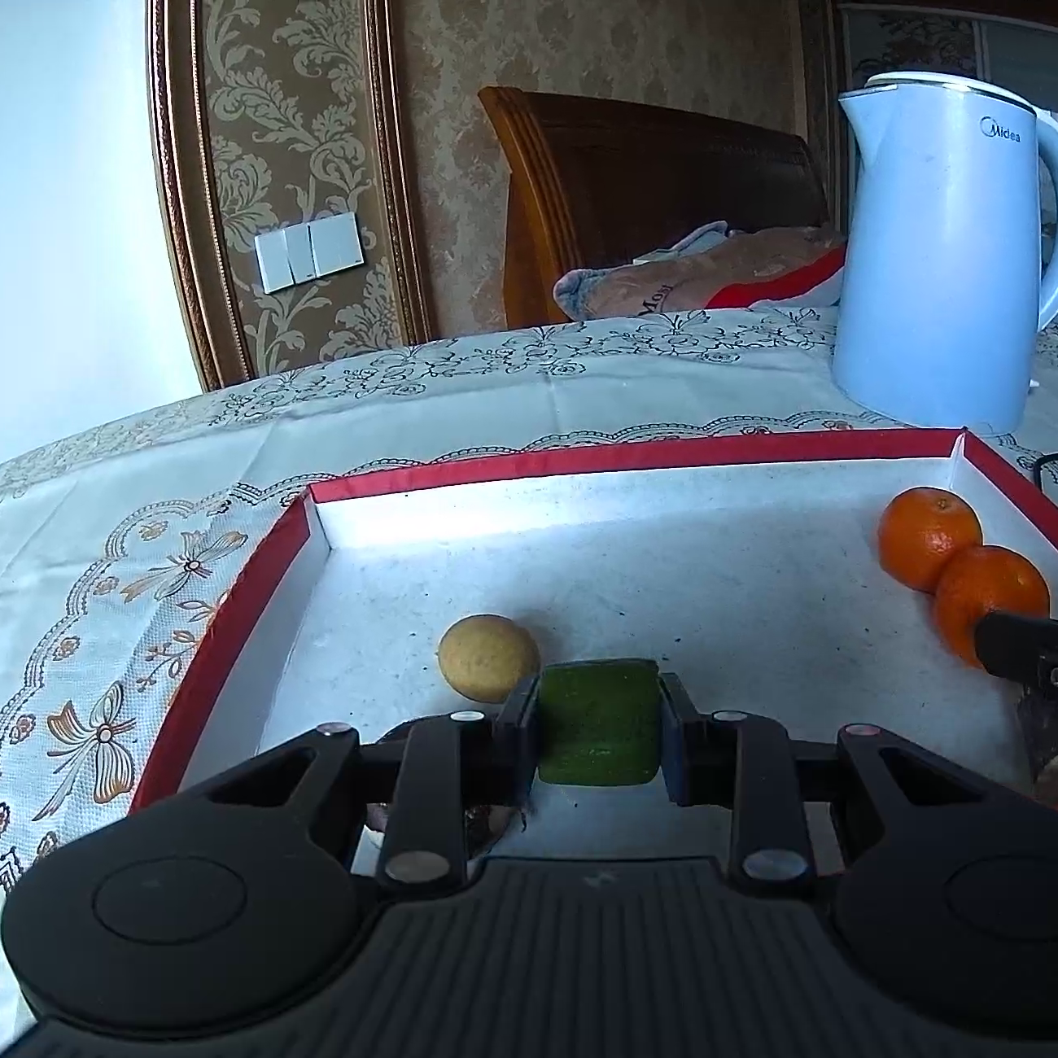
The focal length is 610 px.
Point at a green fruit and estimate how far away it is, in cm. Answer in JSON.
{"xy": [598, 725], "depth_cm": 13.2}
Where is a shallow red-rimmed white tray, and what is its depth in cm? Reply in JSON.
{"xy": [621, 456], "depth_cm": 25.9}
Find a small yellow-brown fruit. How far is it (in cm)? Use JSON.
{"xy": [488, 656], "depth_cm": 17.8}
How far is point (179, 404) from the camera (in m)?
0.501
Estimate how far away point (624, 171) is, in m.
1.203
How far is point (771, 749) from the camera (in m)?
0.088
